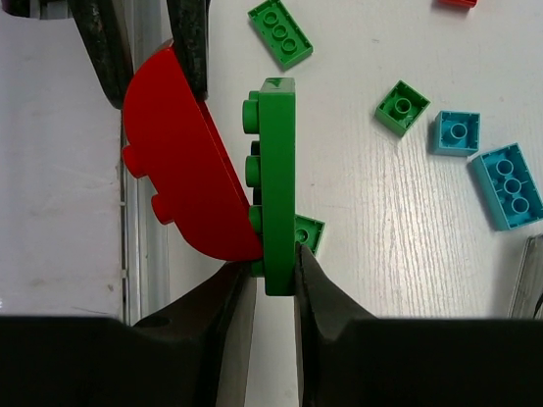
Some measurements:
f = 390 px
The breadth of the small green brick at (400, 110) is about 1.3 inches.
